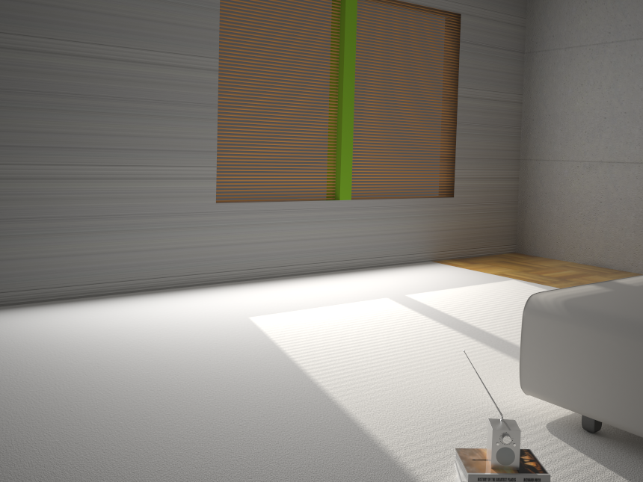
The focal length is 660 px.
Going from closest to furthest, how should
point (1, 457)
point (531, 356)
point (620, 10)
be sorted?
point (1, 457) < point (531, 356) < point (620, 10)

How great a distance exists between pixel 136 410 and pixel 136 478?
23.3 inches

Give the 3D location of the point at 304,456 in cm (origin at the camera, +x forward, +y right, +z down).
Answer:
(246, -6, 78)

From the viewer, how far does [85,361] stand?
346 centimetres

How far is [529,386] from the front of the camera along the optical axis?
285 centimetres

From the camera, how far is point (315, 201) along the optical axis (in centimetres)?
595

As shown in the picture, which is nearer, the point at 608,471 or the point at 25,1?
the point at 608,471

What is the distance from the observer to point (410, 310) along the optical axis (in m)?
4.74

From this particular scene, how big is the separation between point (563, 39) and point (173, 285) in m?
4.88

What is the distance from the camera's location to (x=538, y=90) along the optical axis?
24.0 ft

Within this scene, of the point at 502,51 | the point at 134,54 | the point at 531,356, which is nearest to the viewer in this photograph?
the point at 531,356

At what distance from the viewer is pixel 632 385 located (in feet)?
8.12

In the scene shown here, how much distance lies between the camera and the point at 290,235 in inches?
230

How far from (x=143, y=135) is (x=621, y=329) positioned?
12.0ft

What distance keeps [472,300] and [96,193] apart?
293 cm

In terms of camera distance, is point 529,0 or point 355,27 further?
point 529,0

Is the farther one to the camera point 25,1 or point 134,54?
point 134,54

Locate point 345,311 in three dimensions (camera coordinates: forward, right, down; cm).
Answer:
(465, 17, 49)

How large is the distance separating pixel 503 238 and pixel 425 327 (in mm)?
3619

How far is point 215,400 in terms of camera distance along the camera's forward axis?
297 centimetres

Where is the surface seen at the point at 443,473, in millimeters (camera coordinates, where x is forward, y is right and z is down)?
(2366, 425, 805)

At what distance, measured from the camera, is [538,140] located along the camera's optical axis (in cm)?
735

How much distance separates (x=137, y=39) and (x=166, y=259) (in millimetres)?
1689
